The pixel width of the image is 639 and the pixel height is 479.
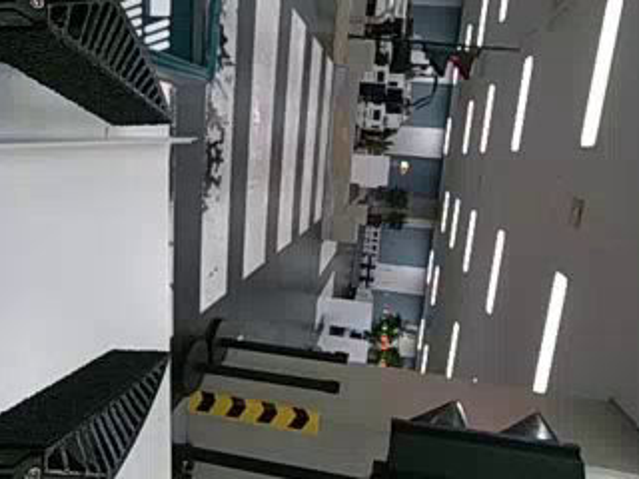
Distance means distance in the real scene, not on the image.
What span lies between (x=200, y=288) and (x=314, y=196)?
3.399 metres

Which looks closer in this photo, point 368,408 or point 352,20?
point 368,408

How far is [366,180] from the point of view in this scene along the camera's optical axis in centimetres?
889.3

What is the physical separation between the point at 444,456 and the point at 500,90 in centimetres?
716.7

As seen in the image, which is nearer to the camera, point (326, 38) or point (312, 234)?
point (326, 38)

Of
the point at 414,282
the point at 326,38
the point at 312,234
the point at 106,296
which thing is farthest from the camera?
the point at 414,282

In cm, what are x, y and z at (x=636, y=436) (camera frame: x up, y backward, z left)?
(-115.5, -249.0, -185.4)

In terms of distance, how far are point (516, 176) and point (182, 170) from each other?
5.015 metres

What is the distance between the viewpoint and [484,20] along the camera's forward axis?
9.262m

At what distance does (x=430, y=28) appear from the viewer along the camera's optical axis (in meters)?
12.634

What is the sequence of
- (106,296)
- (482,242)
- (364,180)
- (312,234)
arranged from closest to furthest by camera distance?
1. (106,296)
2. (312,234)
3. (482,242)
4. (364,180)

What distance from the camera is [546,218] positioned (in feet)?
14.902

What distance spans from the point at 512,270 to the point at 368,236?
7191mm

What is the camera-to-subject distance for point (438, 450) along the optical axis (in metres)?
1.656

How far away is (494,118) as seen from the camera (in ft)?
24.931

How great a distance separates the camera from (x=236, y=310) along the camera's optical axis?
3294mm

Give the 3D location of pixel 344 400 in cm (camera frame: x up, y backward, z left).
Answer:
(-100.2, -269.4, -15.6)

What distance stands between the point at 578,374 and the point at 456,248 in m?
6.674

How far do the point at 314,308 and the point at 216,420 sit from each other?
443.7 cm

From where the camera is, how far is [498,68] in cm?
768.3

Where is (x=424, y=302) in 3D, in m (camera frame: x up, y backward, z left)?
(-1.810, -12.414, -3.014)

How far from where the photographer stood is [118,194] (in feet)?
1.746

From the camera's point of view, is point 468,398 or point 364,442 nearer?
point 364,442
